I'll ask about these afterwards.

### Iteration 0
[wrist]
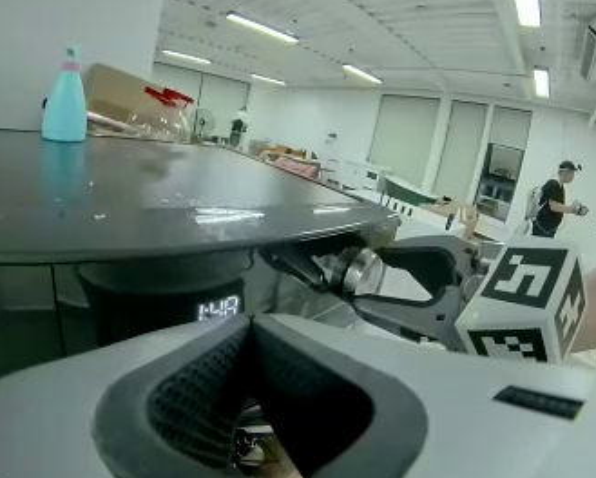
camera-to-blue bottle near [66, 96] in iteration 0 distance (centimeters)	32.5
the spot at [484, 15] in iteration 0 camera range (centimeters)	205.3

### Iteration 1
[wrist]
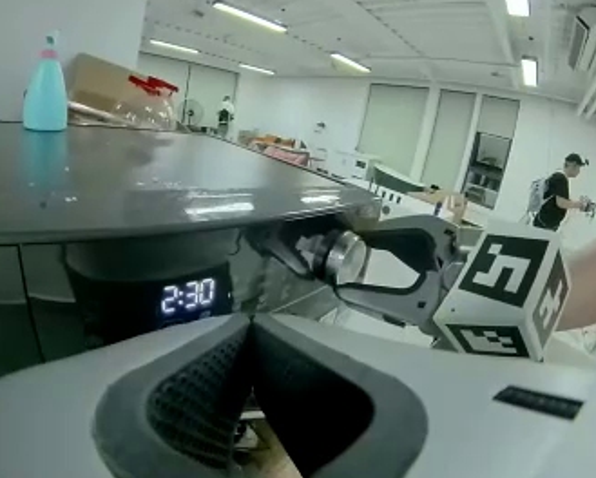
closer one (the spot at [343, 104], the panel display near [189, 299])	panel display near [189, 299]
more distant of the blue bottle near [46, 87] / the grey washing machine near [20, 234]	blue bottle
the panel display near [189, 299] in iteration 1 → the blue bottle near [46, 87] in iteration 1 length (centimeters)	46.5
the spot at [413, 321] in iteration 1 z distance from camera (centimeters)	22.8
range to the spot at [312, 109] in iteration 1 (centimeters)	492.5
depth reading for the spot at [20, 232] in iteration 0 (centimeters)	11.0
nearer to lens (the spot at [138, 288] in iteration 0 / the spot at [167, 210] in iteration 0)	spot at [138, 288] in iteration 0
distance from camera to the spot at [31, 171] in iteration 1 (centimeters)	16.6
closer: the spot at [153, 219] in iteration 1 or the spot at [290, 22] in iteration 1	spot at [153, 219] in iteration 1
